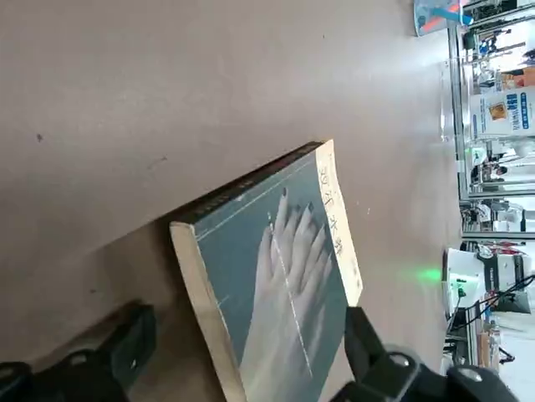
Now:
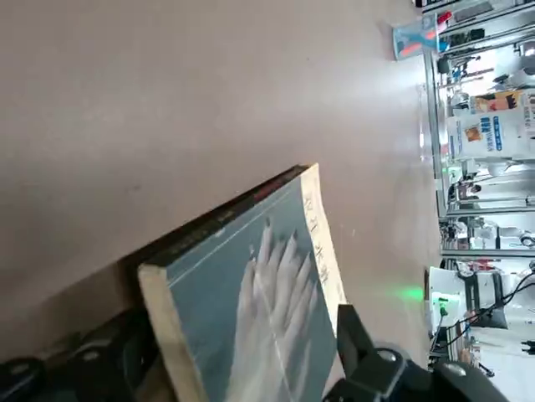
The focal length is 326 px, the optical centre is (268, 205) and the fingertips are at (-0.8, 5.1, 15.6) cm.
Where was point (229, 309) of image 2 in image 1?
[249, 268]
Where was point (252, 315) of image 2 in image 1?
[269, 275]
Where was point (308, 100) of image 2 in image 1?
[323, 78]
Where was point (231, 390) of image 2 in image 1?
[251, 340]
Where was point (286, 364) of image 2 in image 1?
[301, 323]
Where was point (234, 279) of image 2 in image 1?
[253, 241]
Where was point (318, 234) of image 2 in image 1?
[332, 208]
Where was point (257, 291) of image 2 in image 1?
[274, 254]
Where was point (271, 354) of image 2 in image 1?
[287, 312]
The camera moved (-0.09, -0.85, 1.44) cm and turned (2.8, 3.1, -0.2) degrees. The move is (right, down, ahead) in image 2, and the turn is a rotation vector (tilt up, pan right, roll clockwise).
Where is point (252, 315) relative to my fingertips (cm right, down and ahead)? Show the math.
Match in image 1: (269, 275)
Lens distortion: small
Corrected for the turn = (269, 275) rotated by (-2.8, -3.1, 0.2) degrees = (251, 292)
Parallax in y = 292 - 315 = -23 px
Pixels from centre = 292 - 205 = 87 px
Depth = (focal length * move down - pixels from centre * move ahead) / parallax = (326 * (-0.85) - 87 * 1.44) / (-23) = (-277.1 - 125.28) / (-23) = -402.38 / (-23) = 17.5 cm
Right of the camera = (x - centre x) * depth / focal length = (252 - 268) * 17.5 / 326 = -0.9 cm
Down from the camera = (y - centre y) * depth / focal length = (315 - 205) * 17.5 / 326 = 5.9 cm
From the fingertips = (right, down, depth) - fingertips = (-0.9, 5.9, 17.5) - (-0.8, 5.1, 15.6) = (-0.1, 0.8, 1.9) cm
Between the fingers? no
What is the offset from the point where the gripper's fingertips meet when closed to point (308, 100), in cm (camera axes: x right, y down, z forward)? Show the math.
Match in image 1: (323, 78)
Lens distortion: small
Corrected for the turn = (323, 78) rotated by (-2.8, -3.1, 0.2) degrees = (305, 97)
Parallax in x = 305 - 308 = -3 px, too small to triangulate
Depth ≈ 32.8 cm
Right of the camera = (x - centre x) * depth / focal length = (308 - 268) * 32.8 / 326 = 4.0 cm
Down from the camera = (y - centre y) * depth / focal length = (100 - 205) * 32.8 / 326 = -10.6 cm
From the fingertips = (right, down, depth) - fingertips = (4.0, -10.6, 32.8) - (-0.8, 5.1, 15.6) = (4.8, -15.7, 17.2) cm
Between the fingers? no
